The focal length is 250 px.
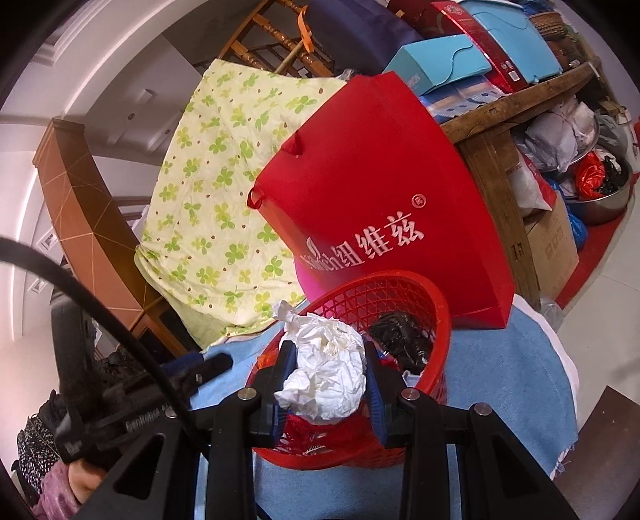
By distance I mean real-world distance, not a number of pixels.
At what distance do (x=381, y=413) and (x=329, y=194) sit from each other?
230 mm

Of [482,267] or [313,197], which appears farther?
[313,197]

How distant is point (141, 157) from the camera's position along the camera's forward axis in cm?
231.0

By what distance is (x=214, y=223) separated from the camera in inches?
44.17

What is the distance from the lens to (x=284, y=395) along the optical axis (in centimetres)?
8.6

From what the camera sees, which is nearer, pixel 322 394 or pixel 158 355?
pixel 322 394

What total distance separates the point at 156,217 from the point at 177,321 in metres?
0.611

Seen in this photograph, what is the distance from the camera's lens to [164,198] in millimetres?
1101

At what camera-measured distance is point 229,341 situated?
0.928m

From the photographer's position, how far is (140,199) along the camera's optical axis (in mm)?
3074

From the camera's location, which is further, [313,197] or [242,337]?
[242,337]

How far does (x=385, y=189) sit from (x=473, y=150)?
0.319 m

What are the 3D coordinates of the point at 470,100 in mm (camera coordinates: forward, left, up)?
(345, -312, 386)

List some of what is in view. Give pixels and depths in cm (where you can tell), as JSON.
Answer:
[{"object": "red Nilrich paper bag", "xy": [384, 208], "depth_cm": 23.7}, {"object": "red mesh basket", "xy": [400, 290]}, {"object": "crumpled white paper ball", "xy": [326, 374], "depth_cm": 10.3}]

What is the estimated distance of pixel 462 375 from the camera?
243mm

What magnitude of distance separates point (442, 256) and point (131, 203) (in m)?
4.348

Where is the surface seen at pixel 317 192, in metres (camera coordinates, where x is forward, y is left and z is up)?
(0.262, 0.008, 0.099)

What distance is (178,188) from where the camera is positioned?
1.085 metres
